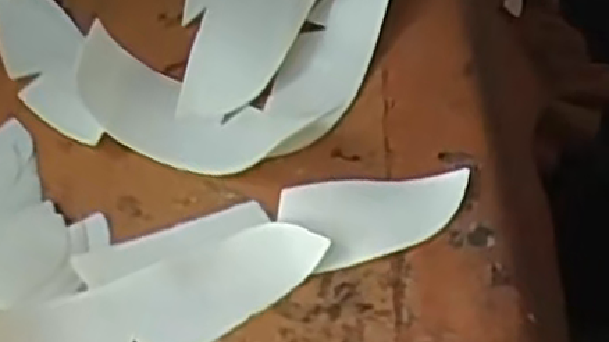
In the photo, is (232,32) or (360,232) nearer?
(360,232)

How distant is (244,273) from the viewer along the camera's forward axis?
19.28 inches

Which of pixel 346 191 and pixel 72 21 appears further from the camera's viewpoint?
pixel 72 21

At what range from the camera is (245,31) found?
58.6cm

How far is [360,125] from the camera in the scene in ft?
1.79

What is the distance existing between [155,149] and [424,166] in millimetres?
158

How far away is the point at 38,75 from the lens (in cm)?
63.3

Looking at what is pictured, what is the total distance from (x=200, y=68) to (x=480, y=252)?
20.8 cm

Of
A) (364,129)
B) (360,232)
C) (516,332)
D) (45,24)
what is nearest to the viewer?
(516,332)

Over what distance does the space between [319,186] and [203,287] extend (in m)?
0.08

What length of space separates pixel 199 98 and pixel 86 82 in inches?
2.51

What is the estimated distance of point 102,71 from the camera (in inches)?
22.42

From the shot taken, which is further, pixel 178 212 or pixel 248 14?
pixel 248 14

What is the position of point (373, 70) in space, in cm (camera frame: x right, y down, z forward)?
(4.1, -6.0, 57.9)

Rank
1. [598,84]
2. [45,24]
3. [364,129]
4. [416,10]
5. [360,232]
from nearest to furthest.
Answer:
[360,232]
[364,129]
[416,10]
[45,24]
[598,84]

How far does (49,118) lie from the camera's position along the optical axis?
1.987 feet

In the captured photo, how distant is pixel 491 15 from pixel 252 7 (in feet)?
2.26

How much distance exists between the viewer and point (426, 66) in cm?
56.8

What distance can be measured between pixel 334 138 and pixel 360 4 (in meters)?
0.10

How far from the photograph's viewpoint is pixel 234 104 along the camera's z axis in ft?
1.89

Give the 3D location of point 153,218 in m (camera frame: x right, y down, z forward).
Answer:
(-0.081, 0.026, 0.532)

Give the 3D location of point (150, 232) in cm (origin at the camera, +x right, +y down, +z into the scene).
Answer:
(-8.1, 3.3, 52.0)

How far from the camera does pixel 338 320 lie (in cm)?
46.2
